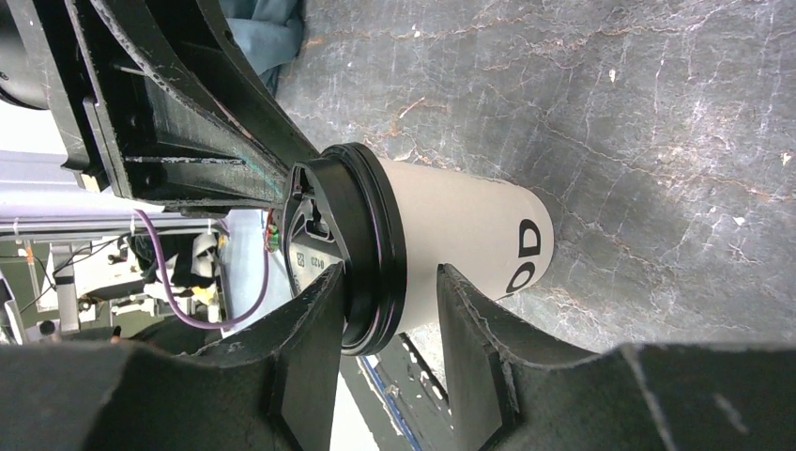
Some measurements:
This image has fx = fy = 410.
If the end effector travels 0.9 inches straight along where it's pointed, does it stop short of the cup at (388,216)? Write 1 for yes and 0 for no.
0
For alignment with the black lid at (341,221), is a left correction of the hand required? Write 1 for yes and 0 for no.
1
